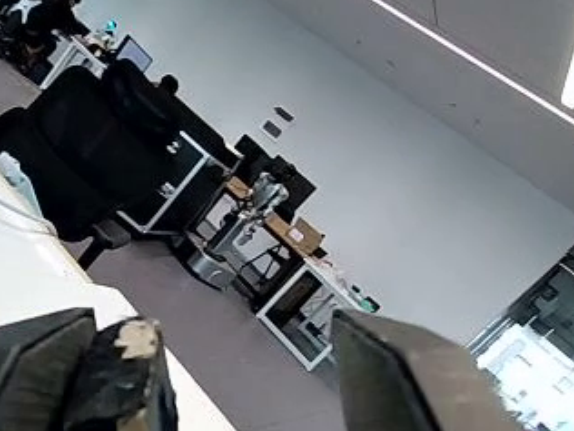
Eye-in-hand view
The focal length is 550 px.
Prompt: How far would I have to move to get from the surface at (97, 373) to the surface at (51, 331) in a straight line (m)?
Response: 0.009 m

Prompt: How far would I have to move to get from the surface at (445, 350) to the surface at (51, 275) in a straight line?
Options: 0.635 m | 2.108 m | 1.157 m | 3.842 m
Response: 0.635 m

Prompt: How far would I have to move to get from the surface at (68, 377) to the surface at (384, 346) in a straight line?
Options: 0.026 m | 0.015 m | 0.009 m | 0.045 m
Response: 0.045 m

